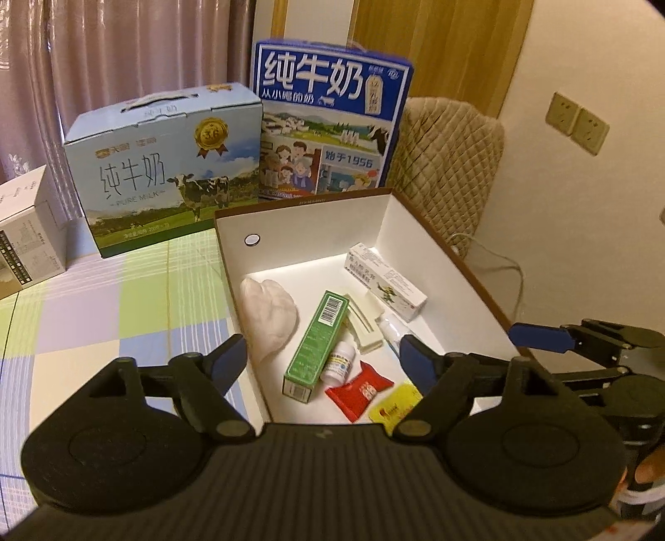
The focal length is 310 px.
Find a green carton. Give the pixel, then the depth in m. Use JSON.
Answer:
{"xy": [316, 341], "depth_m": 0.304}

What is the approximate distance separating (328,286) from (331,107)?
26.0 centimetres

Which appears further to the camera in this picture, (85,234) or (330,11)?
(330,11)

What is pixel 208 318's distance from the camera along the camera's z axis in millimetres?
365

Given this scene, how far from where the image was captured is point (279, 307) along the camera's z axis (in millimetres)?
339

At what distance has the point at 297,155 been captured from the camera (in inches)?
18.80

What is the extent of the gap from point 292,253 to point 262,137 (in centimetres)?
19.8

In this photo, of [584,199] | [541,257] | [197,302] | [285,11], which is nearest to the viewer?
[197,302]

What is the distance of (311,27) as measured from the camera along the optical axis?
0.533 meters

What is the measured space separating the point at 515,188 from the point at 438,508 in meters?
0.906

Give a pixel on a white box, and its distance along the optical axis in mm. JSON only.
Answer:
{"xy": [448, 266], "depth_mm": 349}

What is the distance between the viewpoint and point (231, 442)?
5.7 cm

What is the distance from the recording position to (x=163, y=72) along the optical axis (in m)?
0.932

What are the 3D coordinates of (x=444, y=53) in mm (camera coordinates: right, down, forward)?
(250, -450, 512)

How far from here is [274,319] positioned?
12.93 inches

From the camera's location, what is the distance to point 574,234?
0.598 metres

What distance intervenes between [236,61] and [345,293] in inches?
42.78

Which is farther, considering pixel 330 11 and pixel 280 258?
pixel 330 11

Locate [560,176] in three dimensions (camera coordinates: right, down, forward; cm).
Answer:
(59.0, -22.5, 59.5)
